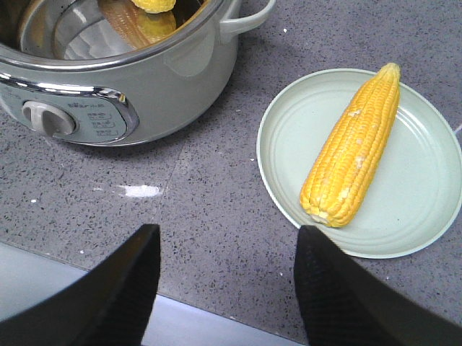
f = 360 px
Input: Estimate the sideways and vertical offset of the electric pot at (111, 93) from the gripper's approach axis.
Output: Go 8.8 cm left and 2.3 cm up.
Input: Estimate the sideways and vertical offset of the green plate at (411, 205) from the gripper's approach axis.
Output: Move the gripper 17.4 cm right and 9.2 cm down.
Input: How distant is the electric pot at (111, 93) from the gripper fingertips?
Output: 18.9 cm in a straight line.
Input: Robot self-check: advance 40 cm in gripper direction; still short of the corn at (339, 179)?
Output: no
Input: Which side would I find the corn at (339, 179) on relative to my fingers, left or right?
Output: right
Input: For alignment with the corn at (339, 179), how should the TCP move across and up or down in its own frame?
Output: The alignment correction needed for the corn at (339, 179) in gripper coordinates is 9.5 cm right and 5.5 cm down.
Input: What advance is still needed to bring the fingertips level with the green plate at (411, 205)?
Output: That'd be 20.2 cm.
